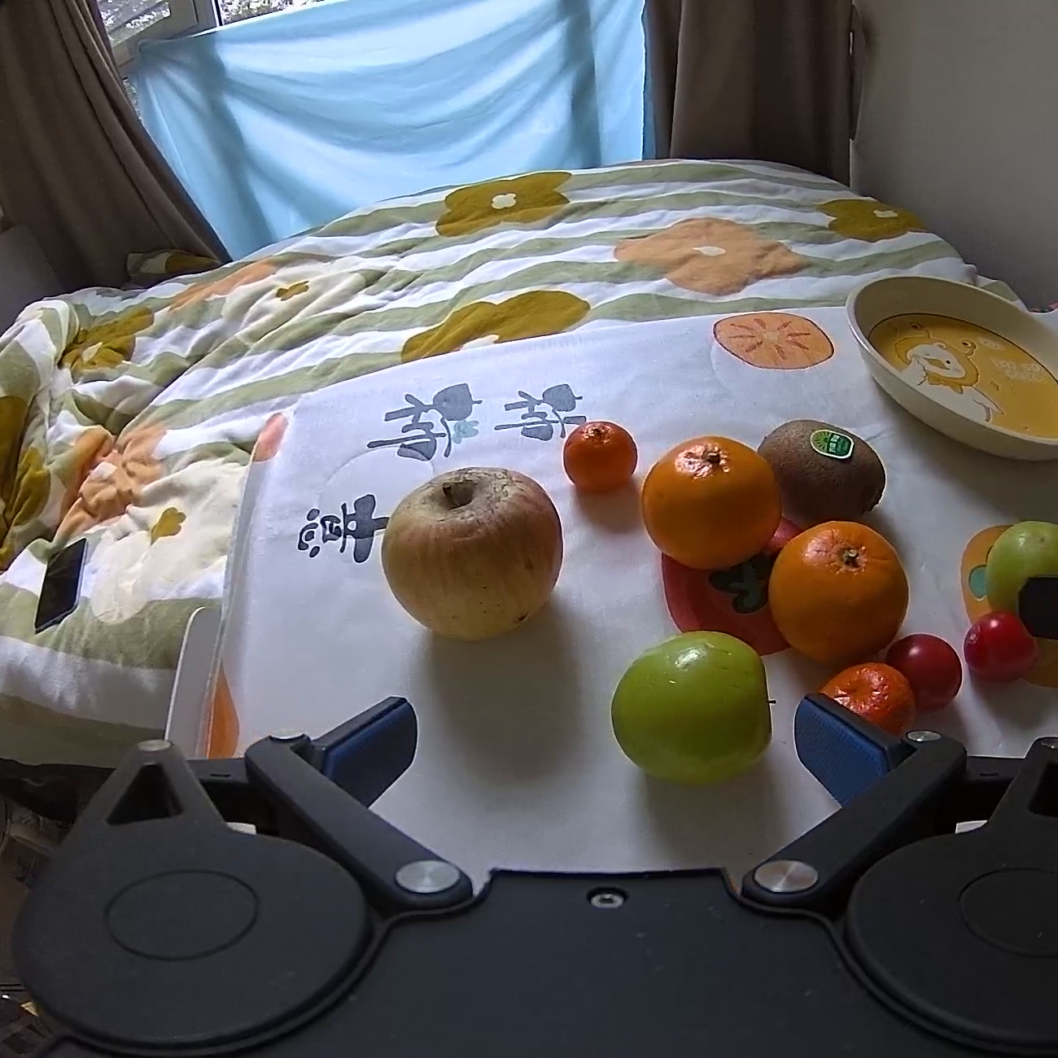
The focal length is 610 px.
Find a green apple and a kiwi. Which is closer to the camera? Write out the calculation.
Green apple: pixel (692, 710), depth ≈ 19.0 cm
Kiwi: pixel (828, 472), depth ≈ 26.5 cm
Depths: 19.0 < 26.5
Closer: green apple
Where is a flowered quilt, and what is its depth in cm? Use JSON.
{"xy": [118, 413], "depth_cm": 73.8}
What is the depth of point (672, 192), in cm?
102.0
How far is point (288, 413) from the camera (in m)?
0.376
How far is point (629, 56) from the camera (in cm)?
116.7
